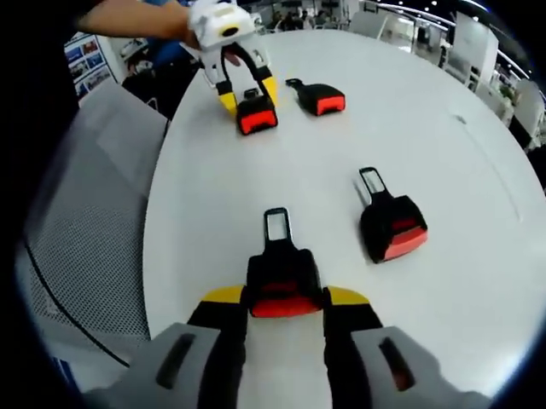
What's the as-the-crow-flies distance from the point at (264, 124) to the point at (249, 169)?
A. 6.9 cm
B. 3.5 cm
Answer: A.
Which is more close to camera, the point at (272, 342) or the point at (219, 101)?
A. the point at (219, 101)
B. the point at (272, 342)
Answer: B.
Tell me how far it is between the point at (272, 342) and the point at (248, 130).
A. 23.3 cm
B. 16.5 cm
C. 33.0 cm
Answer: A.
Between the point at (205, 63) and the point at (212, 240), how far is it?
A. 16.1 cm
B. 24.8 cm
Answer: B.
How far away does the point at (249, 169) sit from the point where this was shot?
A. 12.1 cm
B. 31.5 cm
C. 7.5 cm
D. 19.5 cm
Answer: D.
Tell me how far into the scene the point at (248, 130) sits, measured from the camera.
A. 31.9 cm
B. 21.6 cm
Answer: B.
